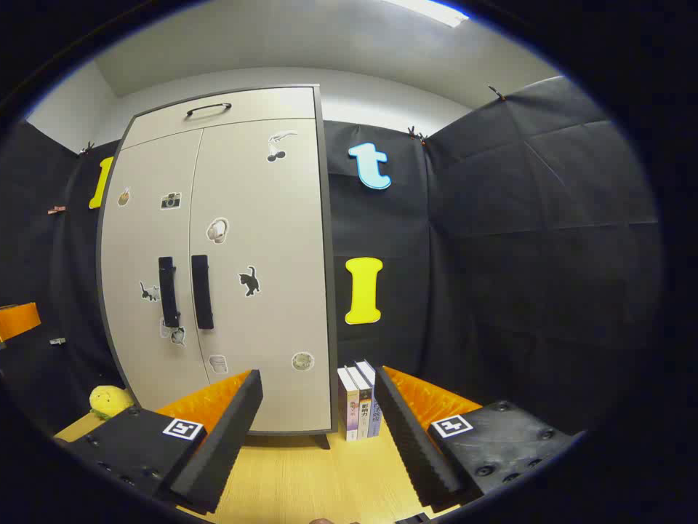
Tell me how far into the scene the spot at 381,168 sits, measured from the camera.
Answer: about 0.977 metres
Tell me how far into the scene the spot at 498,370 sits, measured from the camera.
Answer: about 0.694 metres
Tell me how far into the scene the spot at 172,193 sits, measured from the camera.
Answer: about 0.347 metres
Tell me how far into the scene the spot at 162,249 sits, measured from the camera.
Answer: about 0.341 metres
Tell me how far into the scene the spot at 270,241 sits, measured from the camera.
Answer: about 0.381 metres
